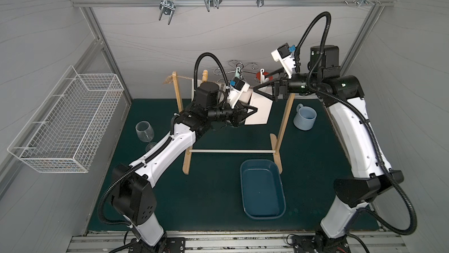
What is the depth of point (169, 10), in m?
0.818
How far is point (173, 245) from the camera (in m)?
0.748
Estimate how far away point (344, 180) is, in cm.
50.3
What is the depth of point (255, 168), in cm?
94.0
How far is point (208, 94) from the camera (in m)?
0.579
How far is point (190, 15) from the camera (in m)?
0.880
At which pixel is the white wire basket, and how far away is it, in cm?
(70, 135), 69.0 cm
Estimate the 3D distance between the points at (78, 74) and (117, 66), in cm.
31.2
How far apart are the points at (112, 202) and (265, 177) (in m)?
0.635
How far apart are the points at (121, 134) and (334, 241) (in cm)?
100.8
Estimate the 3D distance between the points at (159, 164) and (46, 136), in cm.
41.8
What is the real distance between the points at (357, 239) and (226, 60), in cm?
88.7
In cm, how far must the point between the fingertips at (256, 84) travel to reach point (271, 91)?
8.7
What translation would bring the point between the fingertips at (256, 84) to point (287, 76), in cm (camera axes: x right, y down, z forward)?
7.7, -0.8, -7.8
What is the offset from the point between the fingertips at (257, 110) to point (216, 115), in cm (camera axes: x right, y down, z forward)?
-14.3, 1.7, -7.0
